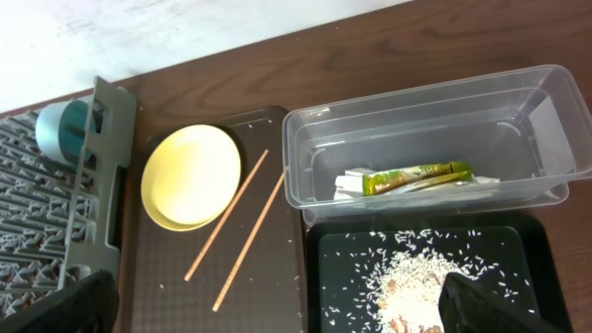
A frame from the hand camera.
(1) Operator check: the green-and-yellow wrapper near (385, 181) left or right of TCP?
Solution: right
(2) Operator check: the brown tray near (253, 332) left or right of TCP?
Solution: left
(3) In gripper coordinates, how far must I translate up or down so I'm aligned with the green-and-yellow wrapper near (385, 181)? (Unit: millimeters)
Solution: 107 down
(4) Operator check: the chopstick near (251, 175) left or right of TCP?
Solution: left
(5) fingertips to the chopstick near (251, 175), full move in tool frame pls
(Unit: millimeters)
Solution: 39 left, 141 down, 412 forward
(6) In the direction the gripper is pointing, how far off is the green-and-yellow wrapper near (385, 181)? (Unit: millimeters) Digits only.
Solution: 316
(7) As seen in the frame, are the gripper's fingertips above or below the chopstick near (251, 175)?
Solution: below
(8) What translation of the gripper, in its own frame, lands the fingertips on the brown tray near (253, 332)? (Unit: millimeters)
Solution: 30 left, 304 down, 248 forward
